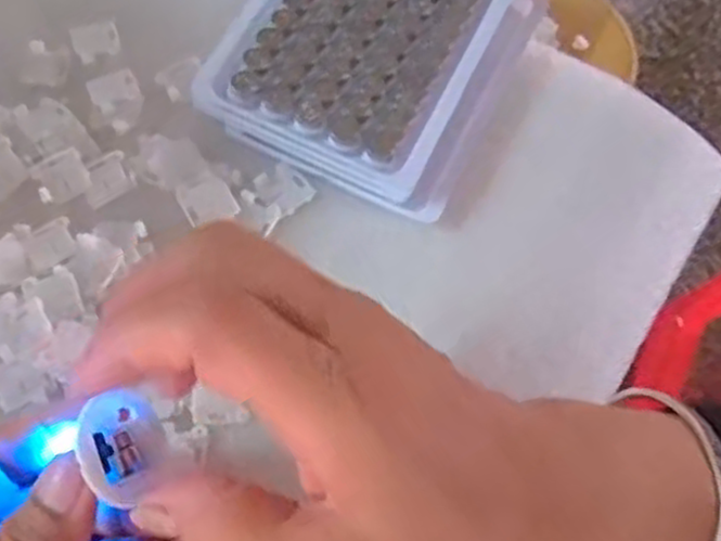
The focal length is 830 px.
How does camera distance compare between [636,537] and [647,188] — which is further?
[647,188]

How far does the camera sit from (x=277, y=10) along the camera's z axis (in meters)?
0.347

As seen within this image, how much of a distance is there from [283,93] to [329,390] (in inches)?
7.19

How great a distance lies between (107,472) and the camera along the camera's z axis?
223mm

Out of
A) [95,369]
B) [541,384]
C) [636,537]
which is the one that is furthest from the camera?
[541,384]

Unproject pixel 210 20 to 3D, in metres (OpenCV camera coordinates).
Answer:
(-0.069, -0.115, 0.381)

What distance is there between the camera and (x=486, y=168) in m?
0.351

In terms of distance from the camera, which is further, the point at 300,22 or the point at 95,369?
the point at 300,22

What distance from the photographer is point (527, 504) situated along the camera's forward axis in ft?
0.701

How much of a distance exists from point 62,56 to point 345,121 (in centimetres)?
13.4

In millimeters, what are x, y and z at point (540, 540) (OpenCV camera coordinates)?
(46, 69, 215)

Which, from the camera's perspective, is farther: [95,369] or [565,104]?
[565,104]

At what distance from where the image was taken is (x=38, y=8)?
0.371 m

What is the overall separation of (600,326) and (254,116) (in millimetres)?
163

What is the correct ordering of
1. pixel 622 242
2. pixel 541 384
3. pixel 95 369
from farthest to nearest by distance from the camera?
1. pixel 622 242
2. pixel 541 384
3. pixel 95 369

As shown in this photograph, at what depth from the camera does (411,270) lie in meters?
0.333

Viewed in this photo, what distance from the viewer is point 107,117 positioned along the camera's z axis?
34.8 cm

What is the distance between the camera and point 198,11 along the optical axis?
0.382 metres

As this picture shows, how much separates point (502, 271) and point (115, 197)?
15.8 cm

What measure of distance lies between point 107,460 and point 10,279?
114 mm

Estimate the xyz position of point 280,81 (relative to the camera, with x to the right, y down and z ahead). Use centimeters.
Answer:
(-3.3, -7.6, 33.6)

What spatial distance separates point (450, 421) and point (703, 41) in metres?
1.338

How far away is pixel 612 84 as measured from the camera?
376 millimetres
